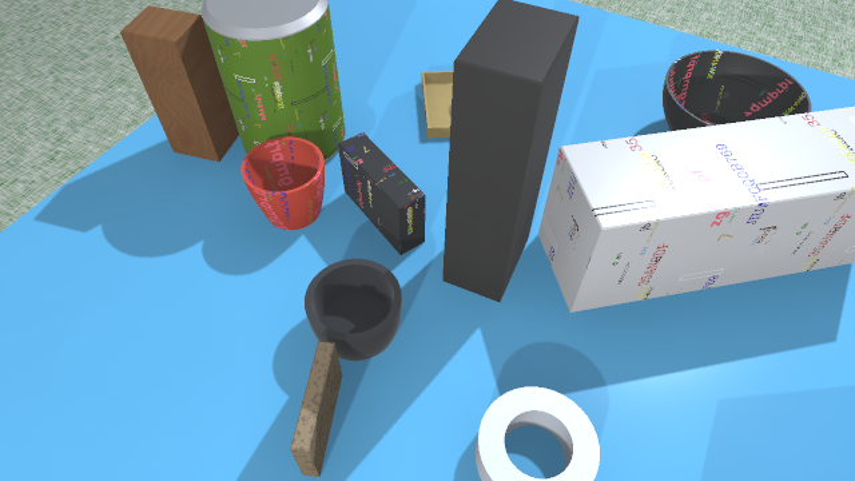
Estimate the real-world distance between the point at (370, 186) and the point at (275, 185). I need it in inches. 3.0
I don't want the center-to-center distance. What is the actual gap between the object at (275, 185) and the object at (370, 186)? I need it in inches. 0.4
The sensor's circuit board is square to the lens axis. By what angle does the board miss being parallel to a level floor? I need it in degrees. 38
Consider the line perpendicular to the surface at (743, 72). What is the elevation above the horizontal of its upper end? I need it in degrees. 15
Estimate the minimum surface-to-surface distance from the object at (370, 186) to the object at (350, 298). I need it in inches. 1.1
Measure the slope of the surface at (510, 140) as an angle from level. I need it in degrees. 90
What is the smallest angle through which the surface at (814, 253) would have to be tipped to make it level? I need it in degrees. 90
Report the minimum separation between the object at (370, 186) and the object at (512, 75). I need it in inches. 0.9
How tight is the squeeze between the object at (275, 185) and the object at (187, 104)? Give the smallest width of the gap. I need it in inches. 1.9
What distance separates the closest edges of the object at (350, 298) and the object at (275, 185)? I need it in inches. 2.0
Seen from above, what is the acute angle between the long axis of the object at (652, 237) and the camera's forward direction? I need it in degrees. 78
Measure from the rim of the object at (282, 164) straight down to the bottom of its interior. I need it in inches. 1.4
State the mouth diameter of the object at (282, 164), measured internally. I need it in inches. 1.8
